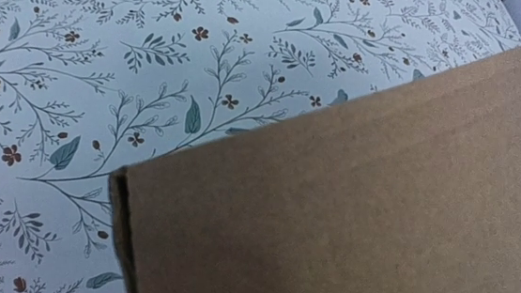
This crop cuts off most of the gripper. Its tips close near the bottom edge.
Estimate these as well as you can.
How distant is the red flower @ (11, 156) from the gripper fingertips? Answer: around 8.8 in
